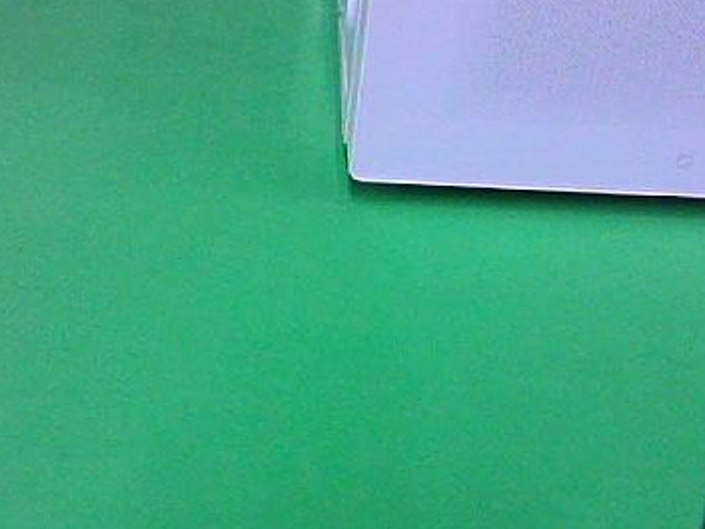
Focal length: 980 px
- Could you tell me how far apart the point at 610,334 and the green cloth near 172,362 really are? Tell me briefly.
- Best guess: 0.206 meters.
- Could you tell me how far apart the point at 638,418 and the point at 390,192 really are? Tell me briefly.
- Best guess: 0.177 meters.
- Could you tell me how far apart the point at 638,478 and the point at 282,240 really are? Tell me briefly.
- Best guess: 0.204 meters.
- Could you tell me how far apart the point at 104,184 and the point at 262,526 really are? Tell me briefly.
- Best guess: 0.224 meters.
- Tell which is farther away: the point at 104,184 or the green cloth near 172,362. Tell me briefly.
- The point at 104,184 sits farther back.
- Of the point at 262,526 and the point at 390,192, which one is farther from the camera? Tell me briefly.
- That would be the point at 390,192.
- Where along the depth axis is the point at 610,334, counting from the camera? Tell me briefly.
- Around 0.474 meters.
